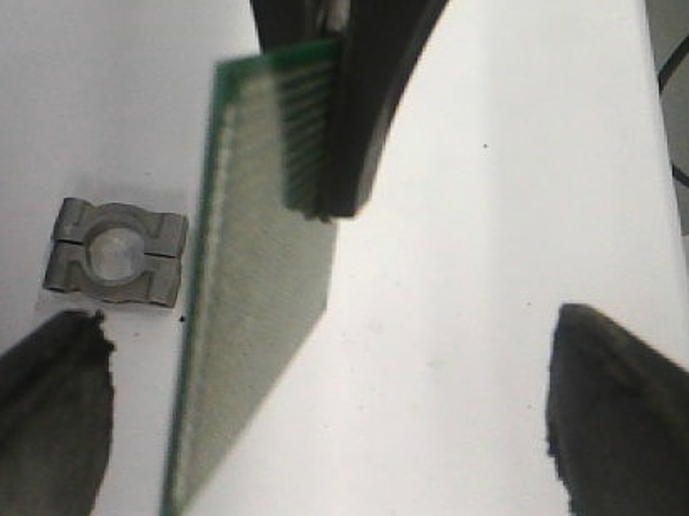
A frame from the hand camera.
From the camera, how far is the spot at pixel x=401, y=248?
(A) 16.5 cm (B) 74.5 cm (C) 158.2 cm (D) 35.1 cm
D
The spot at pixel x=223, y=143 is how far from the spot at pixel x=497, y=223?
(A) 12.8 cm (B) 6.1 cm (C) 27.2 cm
C
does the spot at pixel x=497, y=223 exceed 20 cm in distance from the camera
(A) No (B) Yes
B
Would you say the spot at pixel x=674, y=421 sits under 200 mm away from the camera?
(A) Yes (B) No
A
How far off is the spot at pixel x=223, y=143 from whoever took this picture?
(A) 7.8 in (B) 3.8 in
B
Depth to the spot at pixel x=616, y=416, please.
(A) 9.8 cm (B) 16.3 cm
A
